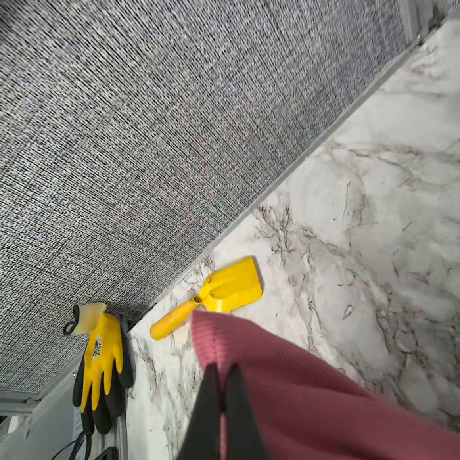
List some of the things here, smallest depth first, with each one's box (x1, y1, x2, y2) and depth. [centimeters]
- yellow toy shovel: [150, 256, 262, 340]; 37.1 cm
- yellow black glove: [71, 304, 134, 434]; 44.8 cm

